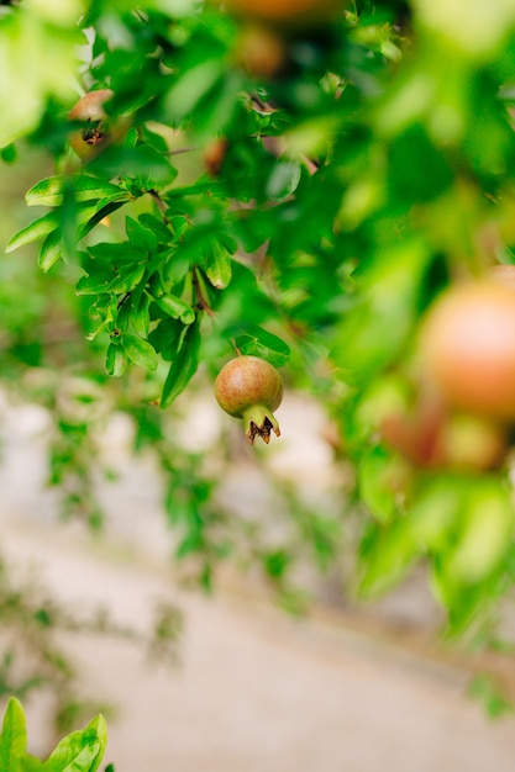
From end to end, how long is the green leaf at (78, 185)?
5.8 cm
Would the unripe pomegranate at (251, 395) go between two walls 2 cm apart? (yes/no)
no
